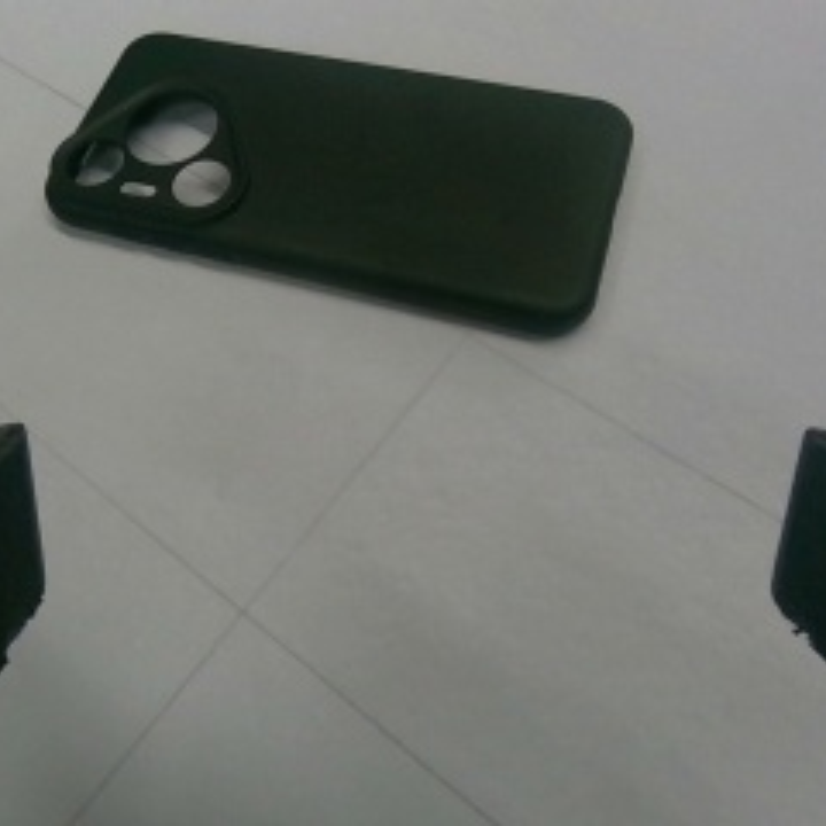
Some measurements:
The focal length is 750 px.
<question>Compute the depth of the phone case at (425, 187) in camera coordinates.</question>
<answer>0.212m</answer>
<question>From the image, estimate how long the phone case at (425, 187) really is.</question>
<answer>0.162m</answer>
